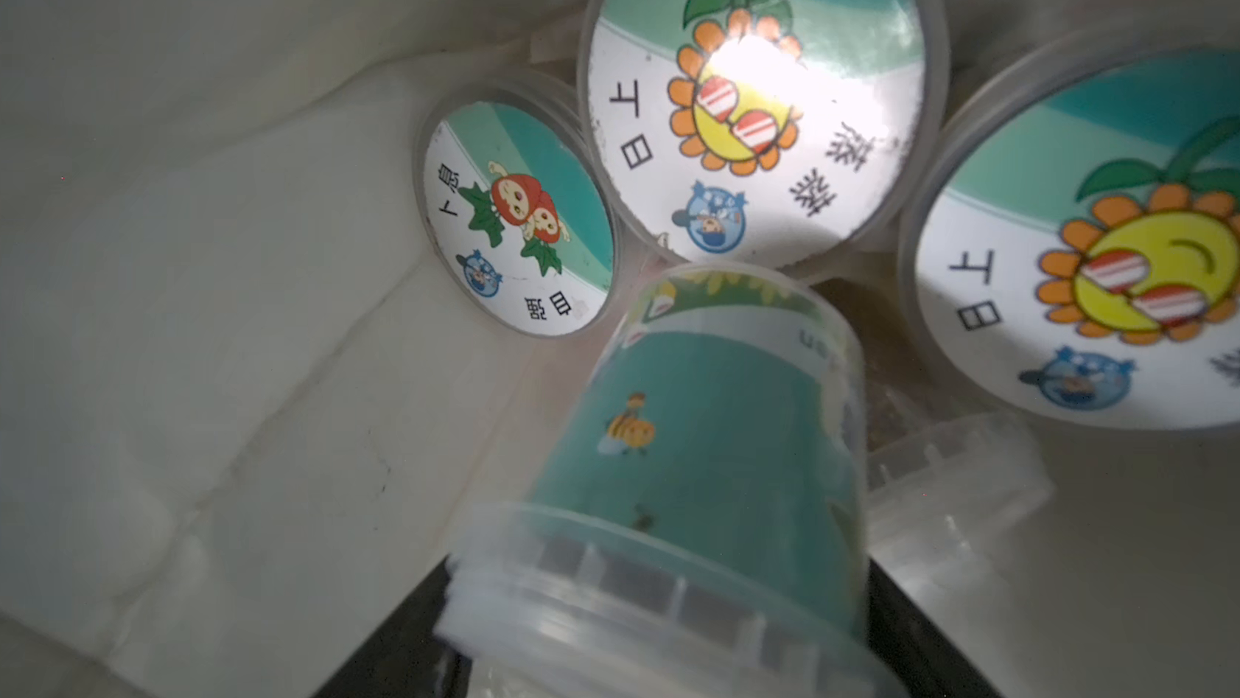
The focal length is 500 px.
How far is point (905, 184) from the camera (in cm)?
10.4
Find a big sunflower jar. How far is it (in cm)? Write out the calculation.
Location: (761, 69)
Edge pixels: (582, 39), (945, 89)
Apparent size = √((945 − 582)² + (89 − 39)²) = 366 px
Real size ≈ 8.1 cm
Depth = focal length × real size ÷ apparent size = 500 × 8.1 ÷ 366 = 11.1 cm
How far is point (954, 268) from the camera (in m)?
0.11
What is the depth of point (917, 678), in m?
0.07
